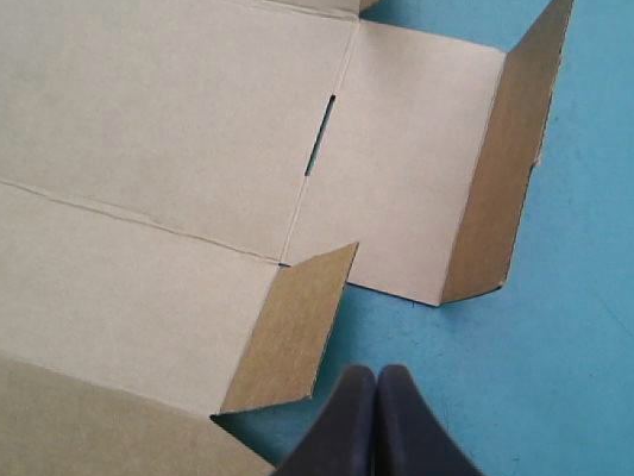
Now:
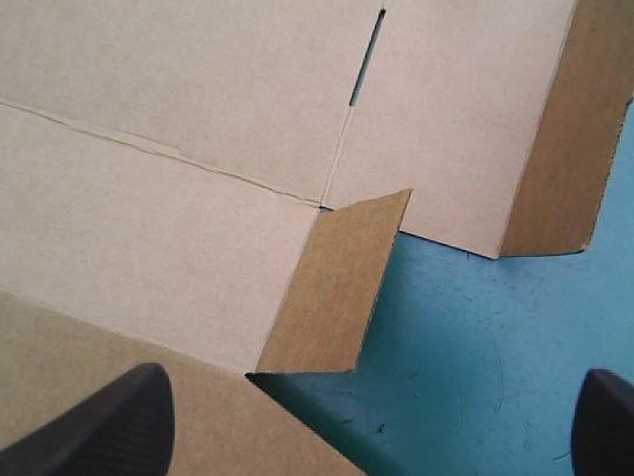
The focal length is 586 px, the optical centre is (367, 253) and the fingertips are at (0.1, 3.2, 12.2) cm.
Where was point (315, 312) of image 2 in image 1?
[275, 353]
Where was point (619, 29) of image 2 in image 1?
[525, 108]
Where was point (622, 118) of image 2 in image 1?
[527, 179]
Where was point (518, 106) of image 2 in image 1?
[450, 175]
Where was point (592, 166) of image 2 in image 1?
[507, 219]
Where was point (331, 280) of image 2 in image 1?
[289, 324]
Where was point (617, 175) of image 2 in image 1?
[538, 232]
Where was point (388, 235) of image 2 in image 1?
[339, 281]
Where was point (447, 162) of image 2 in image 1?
[392, 223]
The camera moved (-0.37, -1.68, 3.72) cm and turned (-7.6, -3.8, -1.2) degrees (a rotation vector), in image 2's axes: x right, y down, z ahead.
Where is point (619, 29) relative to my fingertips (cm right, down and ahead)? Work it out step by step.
Match in image 1: (525, 108)
Lens distortion: small
With the camera's turn undone = (525, 108) rotated by (7.6, 3.8, 1.2) degrees = (580, 22)
Shift in x = 580 - 619 = -39 px
Pixels from centre = 580 - 367 = 213 px
Depth = (focal length · move right - pixels from centre · move ahead) / shift = (586 · (-0.37) - 213 · 3.72) / (-39) = (-216.82 - 792.36) / (-39) = -1009.18 / (-39) = 25.9 cm
Right of the camera ≈ 11.0 cm
Down from the camera ≈ -9.8 cm
From the fingertips = (right, down, depth) - fingertips = (11.0, -9.8, 25.9) - (0.1, 3.2, 12.2) = (10.9, -13.0, 13.7) cm
Would the fingertips close on that exact spot? no
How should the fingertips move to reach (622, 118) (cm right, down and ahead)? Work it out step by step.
Match in image 1: (527, 179)
Lens distortion: small
With the camera's turn undone = (527, 179) rotated by (7.6, 3.8, 1.2) degrees = (577, 100)
Shift in x = 577 - 622 = -45 px
Pixels from centre = 577 - 367 = 210 px
Depth = (focal length · move right - pixels from centre · move ahead) / shift = (586 · (-0.37) - 210 · 3.72) / (-45) = (-216.82 - 781.2) / (-45) = -998.02 / (-45) = 22.2 cm
Right of the camera = (x - centre x) · depth / focal length = (622 - 367) · 22.2 / 586 = 9.7 cm
Down from the camera = (y - centre y) · depth / focal length = (118 - 253) · 22.2 / 586 = -5.1 cm
From the fingertips = (right, down, depth) - fingertips = (9.7, -5.1, 22.2) - (0.1, 3.2, 12.2) = (9.6, -8.3, 10.0) cm
Would the fingertips close on that exact spot? no
